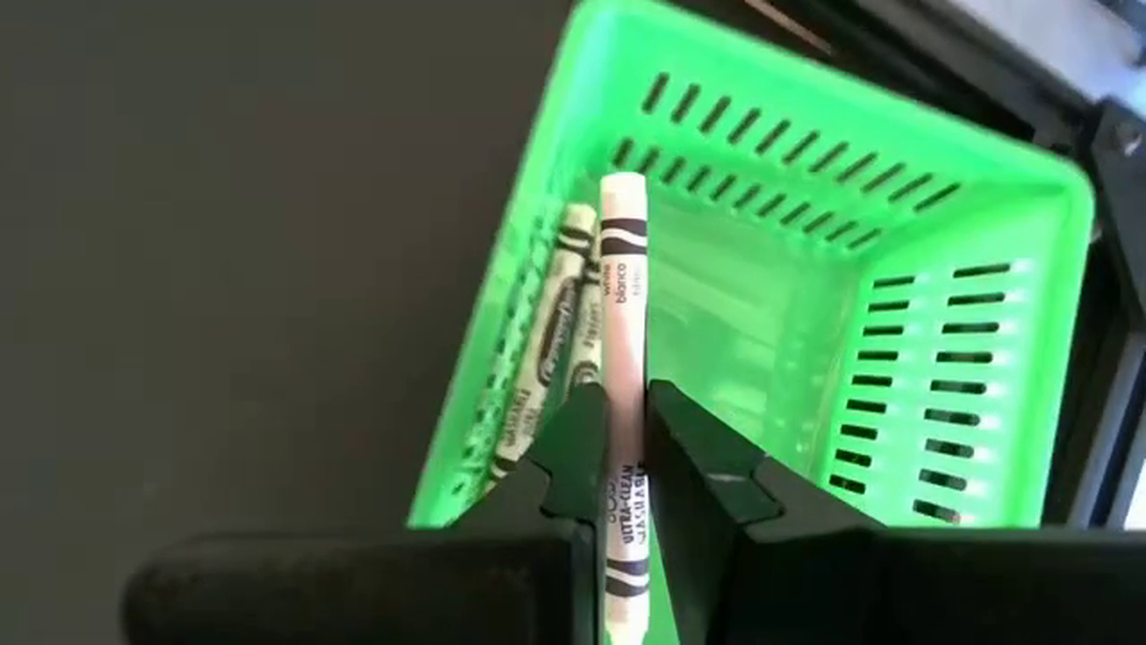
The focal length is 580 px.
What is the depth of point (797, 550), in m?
0.050
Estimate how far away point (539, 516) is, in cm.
6.4
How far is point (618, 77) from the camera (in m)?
0.121
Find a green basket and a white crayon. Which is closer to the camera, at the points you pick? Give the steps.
Green basket: at (869, 233), depth ≈ 15.5 cm
White crayon: at (622, 187), depth ≈ 10.5 cm
Comparison: 10.5 < 15.5
Answer: white crayon
